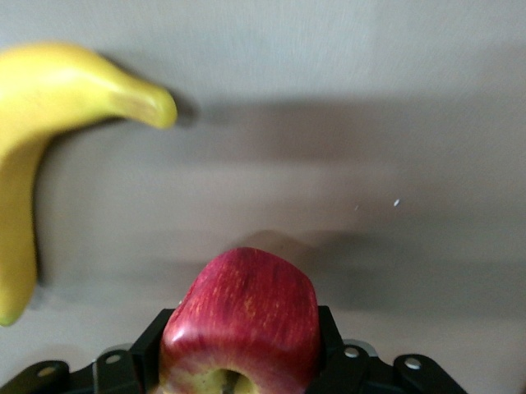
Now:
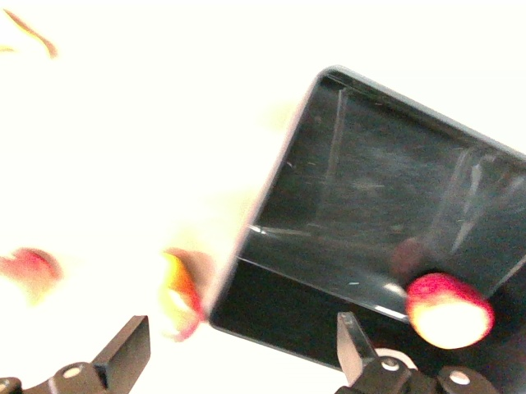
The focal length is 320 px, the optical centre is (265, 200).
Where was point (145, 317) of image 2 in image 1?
on the gripper
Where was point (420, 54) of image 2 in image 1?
out of view
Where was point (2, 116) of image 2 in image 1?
[104, 236]
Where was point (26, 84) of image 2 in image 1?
[139, 176]
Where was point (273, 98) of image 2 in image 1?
out of view
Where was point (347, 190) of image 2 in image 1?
out of view
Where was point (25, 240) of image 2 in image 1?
out of view
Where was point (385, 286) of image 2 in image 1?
out of view
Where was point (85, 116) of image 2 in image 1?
[242, 211]
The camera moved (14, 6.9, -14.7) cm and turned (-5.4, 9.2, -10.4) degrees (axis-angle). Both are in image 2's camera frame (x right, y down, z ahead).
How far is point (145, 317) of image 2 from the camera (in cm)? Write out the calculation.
In image 1: it moves with the camera, so can't triangulate
Depth by eye ≈ 15.0 cm
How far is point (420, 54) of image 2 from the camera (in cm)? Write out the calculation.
In image 1: out of view, so can't triangulate
Depth by eye ≈ 27.6 cm
